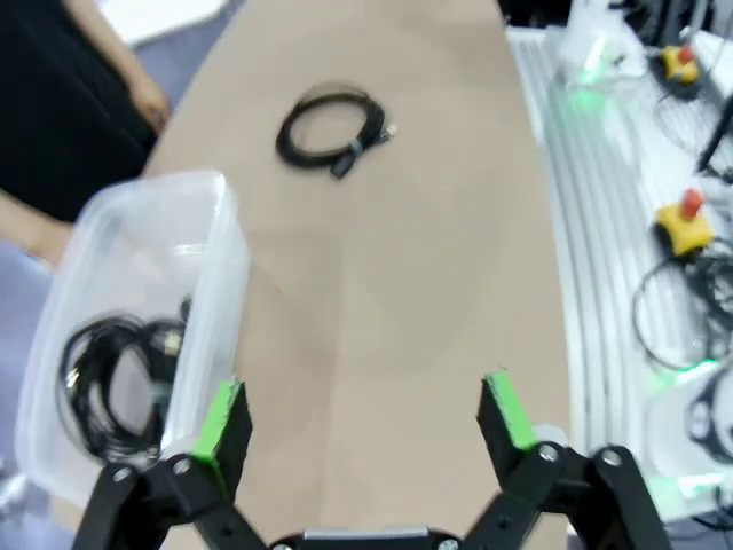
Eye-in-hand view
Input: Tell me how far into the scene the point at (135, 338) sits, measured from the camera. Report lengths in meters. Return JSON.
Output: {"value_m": 0.355}
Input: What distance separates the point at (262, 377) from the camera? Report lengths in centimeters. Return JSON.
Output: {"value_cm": 41.3}
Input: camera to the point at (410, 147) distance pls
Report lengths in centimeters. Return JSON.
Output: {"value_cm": 52.6}
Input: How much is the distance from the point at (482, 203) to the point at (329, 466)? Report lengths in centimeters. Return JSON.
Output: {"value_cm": 33.5}
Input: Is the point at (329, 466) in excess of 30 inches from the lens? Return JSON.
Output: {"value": false}
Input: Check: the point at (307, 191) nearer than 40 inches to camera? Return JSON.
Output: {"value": true}
